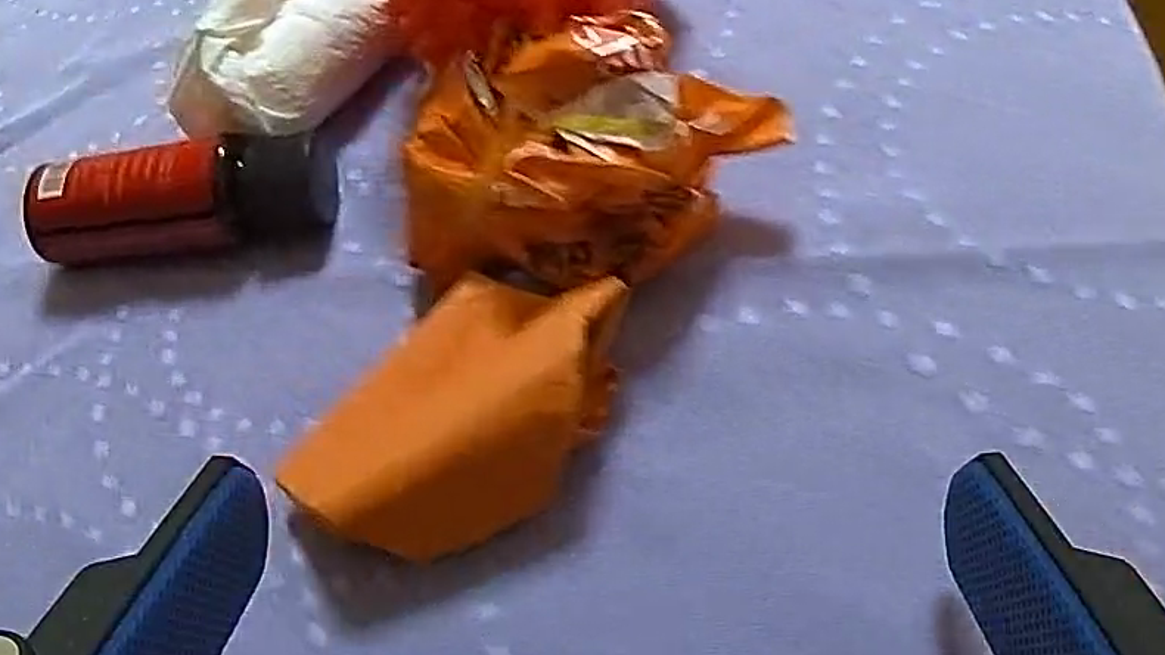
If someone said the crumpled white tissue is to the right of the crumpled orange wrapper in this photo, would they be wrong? yes
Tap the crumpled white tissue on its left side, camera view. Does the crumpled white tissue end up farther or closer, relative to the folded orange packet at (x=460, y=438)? closer
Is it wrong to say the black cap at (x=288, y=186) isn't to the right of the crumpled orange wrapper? no
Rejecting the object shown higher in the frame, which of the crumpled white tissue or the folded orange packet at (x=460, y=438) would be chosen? the folded orange packet
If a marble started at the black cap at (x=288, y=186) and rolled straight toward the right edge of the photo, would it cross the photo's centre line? yes
